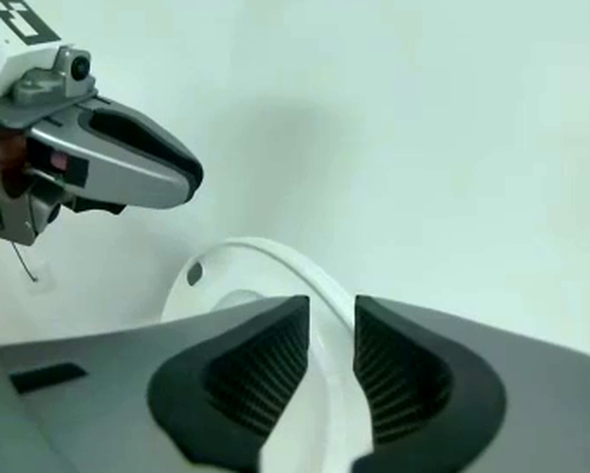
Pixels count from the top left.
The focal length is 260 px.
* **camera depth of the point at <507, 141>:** 10.3 in
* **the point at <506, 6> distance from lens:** 7.6 in
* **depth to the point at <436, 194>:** 14.2 in
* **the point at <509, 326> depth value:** 12.9 in
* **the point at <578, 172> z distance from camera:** 8.2 in
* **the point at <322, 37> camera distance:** 16.9 in
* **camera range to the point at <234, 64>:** 26.5 in
